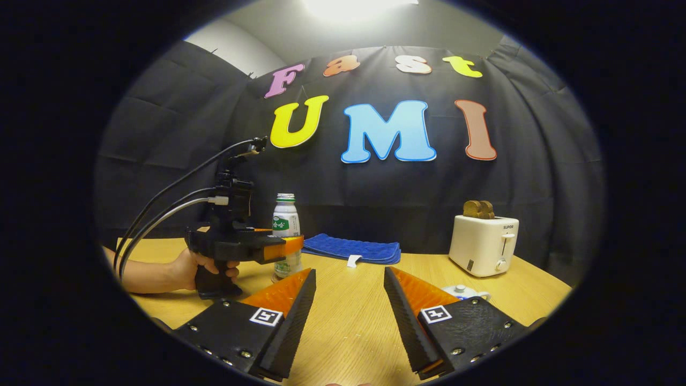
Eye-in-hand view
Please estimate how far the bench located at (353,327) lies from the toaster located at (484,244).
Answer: 32.8 cm
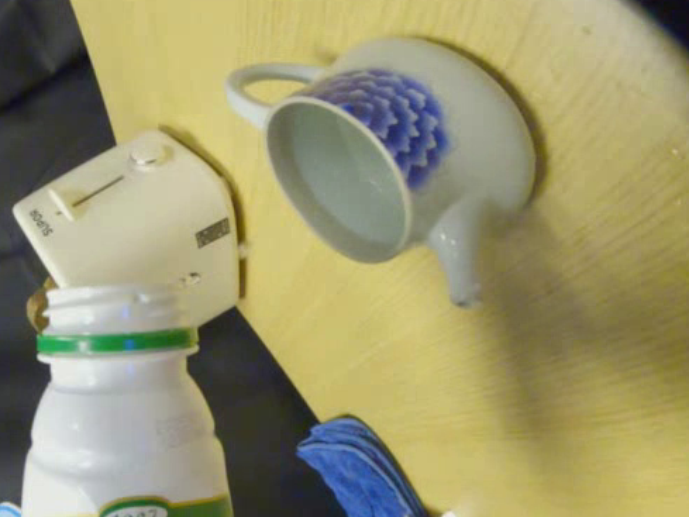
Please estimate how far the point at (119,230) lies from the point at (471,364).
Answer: 27.6 cm
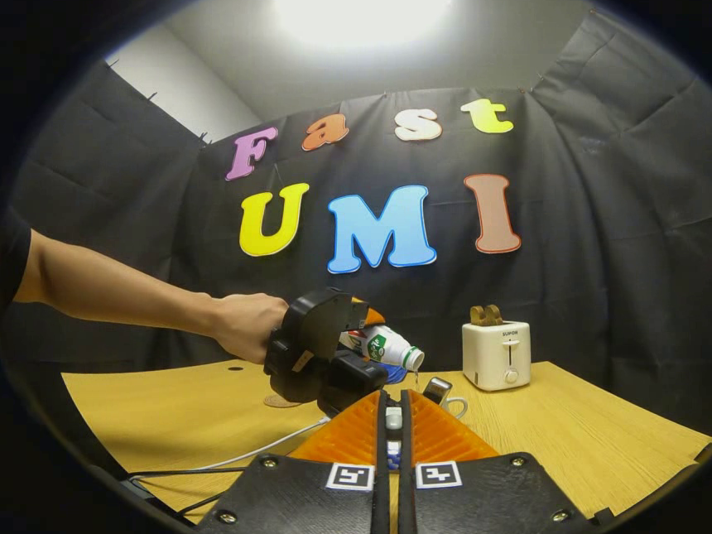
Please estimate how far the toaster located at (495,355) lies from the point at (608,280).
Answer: 48.7 cm
